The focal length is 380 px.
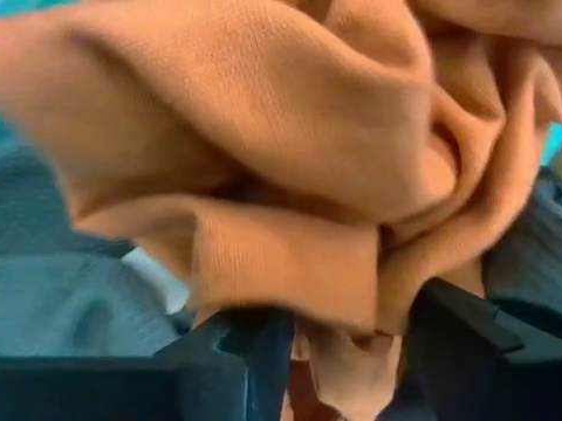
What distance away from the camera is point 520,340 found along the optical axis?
59 mm

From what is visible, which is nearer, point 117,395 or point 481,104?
point 117,395

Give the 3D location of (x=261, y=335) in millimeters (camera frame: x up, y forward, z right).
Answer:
(-22, 68, -3)

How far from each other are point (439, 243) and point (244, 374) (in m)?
0.05

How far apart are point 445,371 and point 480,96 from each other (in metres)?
0.06

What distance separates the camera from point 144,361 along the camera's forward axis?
3.7cm

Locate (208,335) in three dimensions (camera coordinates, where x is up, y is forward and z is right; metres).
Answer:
(-0.021, 0.065, -0.012)

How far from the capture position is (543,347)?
0.06 m

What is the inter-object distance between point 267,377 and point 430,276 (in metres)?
0.04

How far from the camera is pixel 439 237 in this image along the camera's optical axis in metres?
0.09

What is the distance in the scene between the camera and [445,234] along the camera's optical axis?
86mm

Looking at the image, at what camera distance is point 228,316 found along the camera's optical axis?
2.84 inches

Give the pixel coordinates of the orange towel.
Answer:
(382, 297)

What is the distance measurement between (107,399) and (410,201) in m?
0.06

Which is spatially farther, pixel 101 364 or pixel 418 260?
pixel 418 260

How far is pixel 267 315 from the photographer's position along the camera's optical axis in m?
0.07

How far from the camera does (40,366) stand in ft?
0.12

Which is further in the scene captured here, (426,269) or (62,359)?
(426,269)
